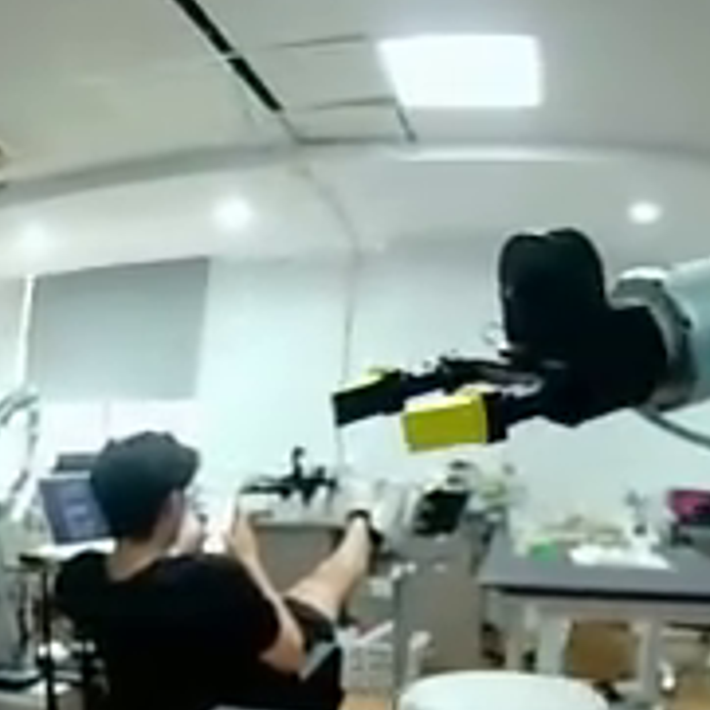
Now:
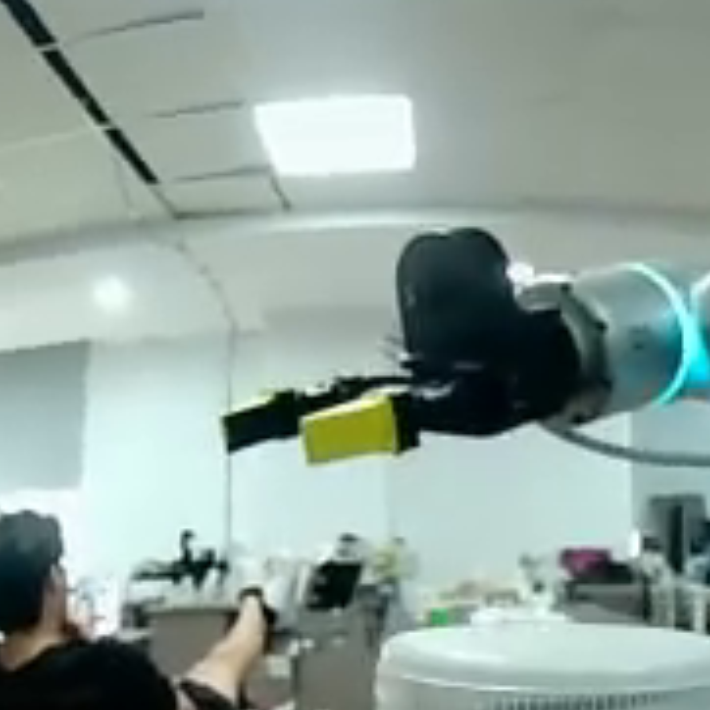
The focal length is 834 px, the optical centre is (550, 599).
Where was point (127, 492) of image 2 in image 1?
[242, 403]
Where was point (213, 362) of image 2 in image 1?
[335, 283]
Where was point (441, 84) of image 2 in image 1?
[563, 27]
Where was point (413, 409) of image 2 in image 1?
[503, 406]
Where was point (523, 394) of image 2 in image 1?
[608, 389]
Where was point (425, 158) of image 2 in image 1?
[549, 97]
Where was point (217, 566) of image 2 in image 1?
[327, 484]
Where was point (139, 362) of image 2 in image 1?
[259, 280]
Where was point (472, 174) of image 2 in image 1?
[594, 114]
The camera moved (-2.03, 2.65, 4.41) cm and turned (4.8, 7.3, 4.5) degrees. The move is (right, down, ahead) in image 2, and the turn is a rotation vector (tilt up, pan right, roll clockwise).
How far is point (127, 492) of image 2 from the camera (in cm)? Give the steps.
Match in image 1: (242, 403)
Lens distortion: too large to triangulate
Depth ≈ 443.0 cm
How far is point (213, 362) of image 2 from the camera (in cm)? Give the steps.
Match in image 1: (335, 283)
Lens distortion: too large to triangulate
Depth ≈ 446.0 cm
